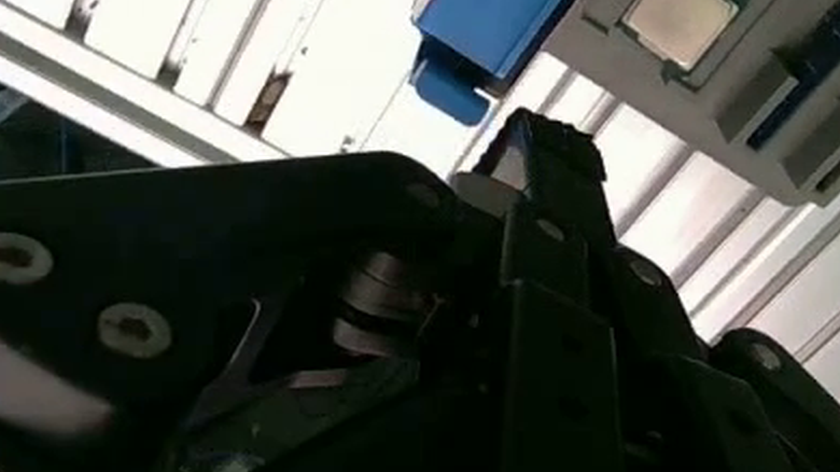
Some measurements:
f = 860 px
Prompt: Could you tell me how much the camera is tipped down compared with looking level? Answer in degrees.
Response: 57°.

